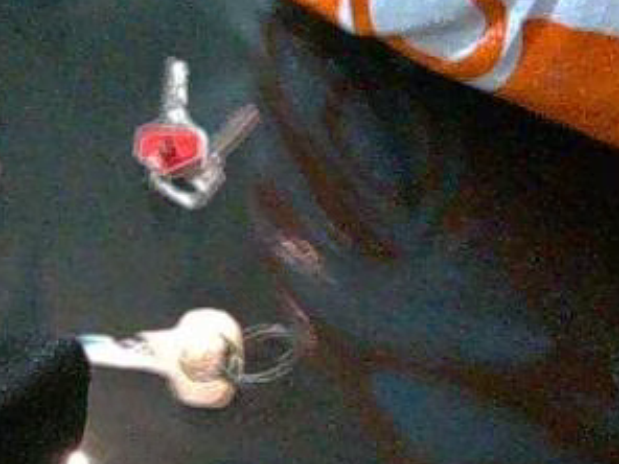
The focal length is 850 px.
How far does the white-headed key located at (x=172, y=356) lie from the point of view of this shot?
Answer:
22.7 cm
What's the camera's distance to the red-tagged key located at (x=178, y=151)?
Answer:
27.2 cm
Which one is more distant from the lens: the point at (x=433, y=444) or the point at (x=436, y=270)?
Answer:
the point at (x=436, y=270)
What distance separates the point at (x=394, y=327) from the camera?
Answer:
24.6 cm
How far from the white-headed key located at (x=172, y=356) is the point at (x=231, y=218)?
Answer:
5.3 cm
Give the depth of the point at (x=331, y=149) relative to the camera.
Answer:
28.4 cm
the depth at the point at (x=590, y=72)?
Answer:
24.3 cm
